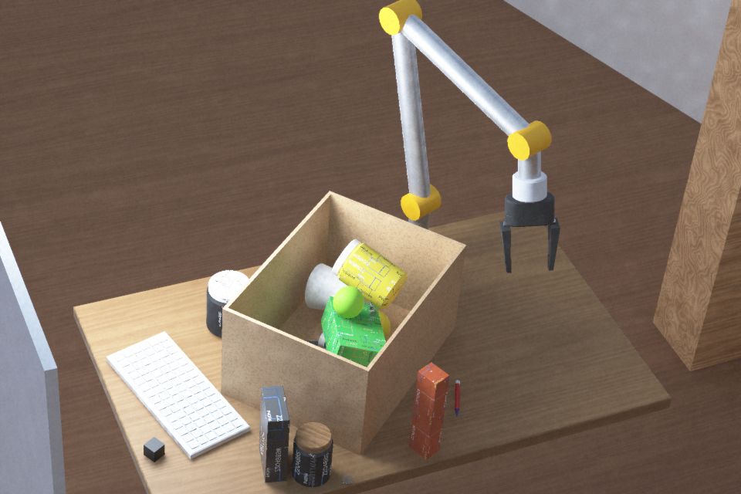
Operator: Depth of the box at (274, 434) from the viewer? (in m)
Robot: roughly 3.02 metres
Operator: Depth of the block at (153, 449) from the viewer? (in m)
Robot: roughly 3.10 metres
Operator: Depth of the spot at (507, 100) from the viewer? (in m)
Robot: roughly 5.65 metres
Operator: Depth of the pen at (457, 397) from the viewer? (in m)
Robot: roughly 3.28 metres
